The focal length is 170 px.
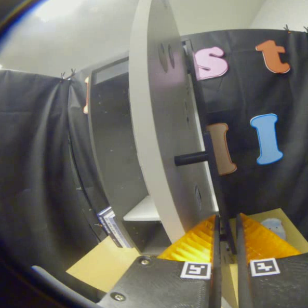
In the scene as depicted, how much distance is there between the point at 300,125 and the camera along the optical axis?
7.35 inches

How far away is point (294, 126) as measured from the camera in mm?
191

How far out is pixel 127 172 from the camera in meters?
0.206

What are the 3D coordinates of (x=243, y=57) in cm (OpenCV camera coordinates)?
(12.2, -17.9, 20.1)

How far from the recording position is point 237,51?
20.2cm

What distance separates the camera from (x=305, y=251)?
104mm

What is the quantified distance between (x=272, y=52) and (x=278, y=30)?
0.067m

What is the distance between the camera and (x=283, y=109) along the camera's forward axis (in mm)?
194

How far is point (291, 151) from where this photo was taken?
0.200 metres

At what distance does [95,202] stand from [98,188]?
3.9 cm

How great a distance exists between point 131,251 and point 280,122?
342mm

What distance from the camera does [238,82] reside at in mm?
212

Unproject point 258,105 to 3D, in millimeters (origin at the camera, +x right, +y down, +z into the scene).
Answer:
(149, -85, 209)

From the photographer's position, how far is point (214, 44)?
8.34 inches

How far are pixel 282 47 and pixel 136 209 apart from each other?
1.174 feet

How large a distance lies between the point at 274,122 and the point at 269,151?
0.053 metres

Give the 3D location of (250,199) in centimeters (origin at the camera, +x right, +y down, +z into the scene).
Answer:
(15.3, 9.0, 24.0)

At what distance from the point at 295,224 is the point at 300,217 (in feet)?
0.065
